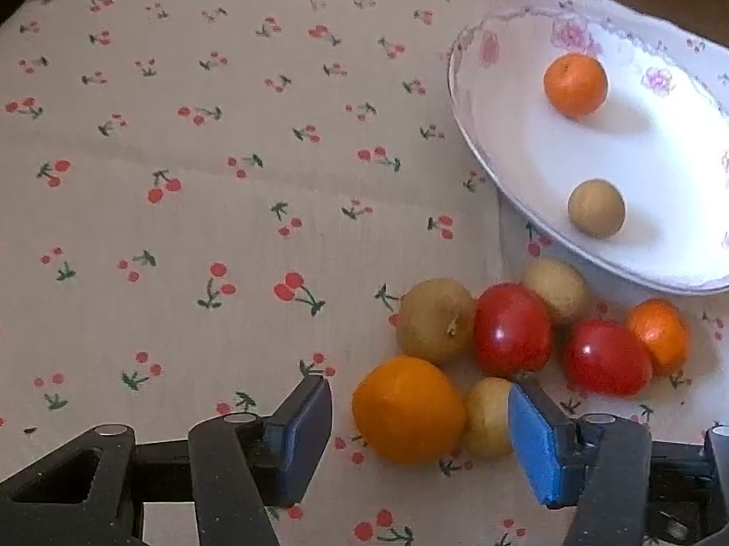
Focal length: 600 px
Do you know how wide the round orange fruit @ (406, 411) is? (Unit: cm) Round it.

3 centimetres

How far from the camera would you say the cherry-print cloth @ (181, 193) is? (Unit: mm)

215 millimetres

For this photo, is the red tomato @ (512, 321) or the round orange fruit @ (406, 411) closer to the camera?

the round orange fruit

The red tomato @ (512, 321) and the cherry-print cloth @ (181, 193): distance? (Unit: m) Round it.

0.13 metres

